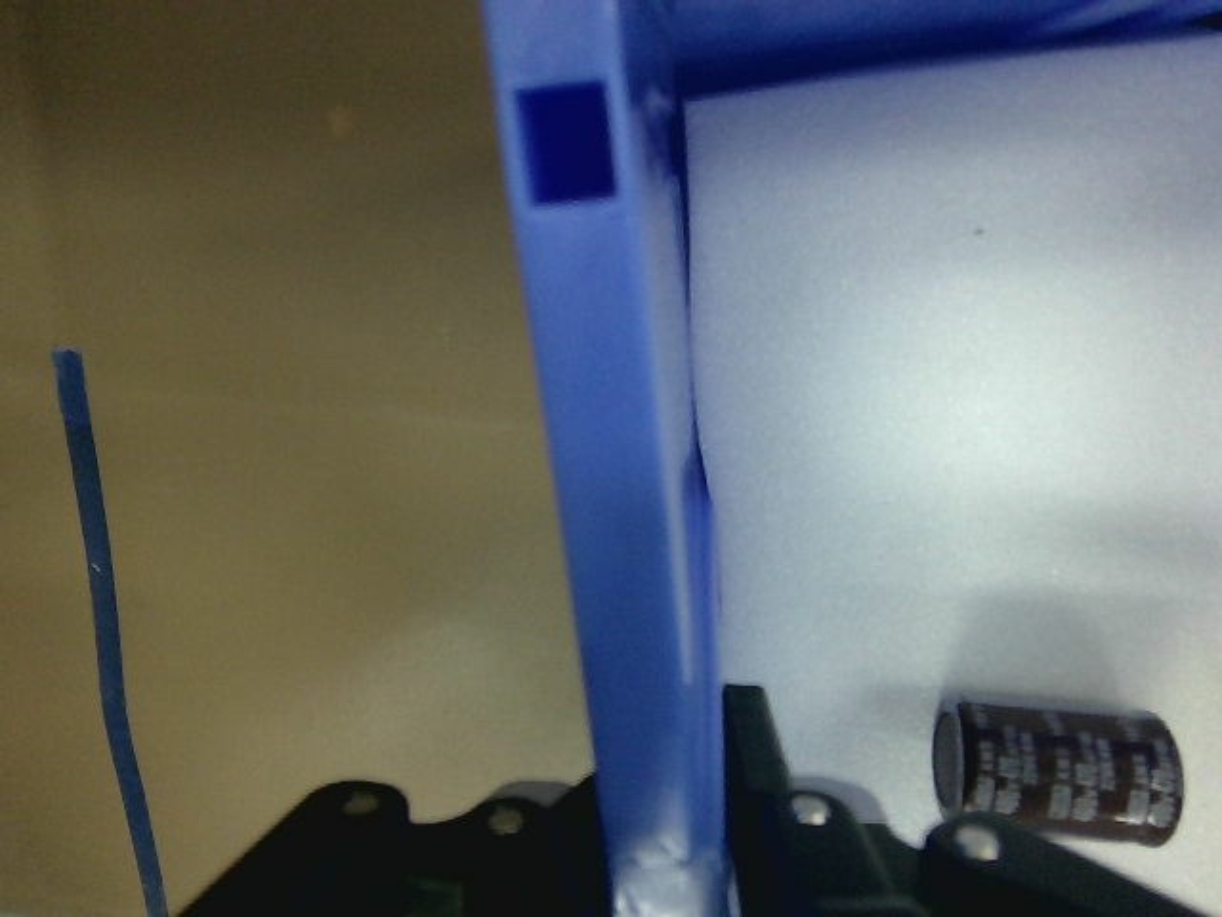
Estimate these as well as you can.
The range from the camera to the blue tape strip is 0.270 metres.
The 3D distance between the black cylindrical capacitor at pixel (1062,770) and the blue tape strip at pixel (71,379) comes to 0.297 metres.
